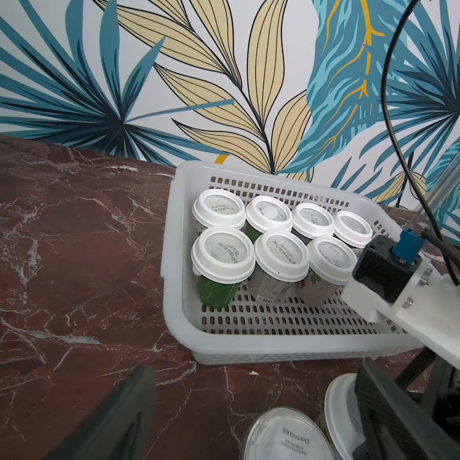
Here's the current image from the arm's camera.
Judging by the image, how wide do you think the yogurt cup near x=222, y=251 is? Just about 2.6 inches.
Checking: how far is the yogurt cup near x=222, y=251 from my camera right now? 11.6 inches, roughly.
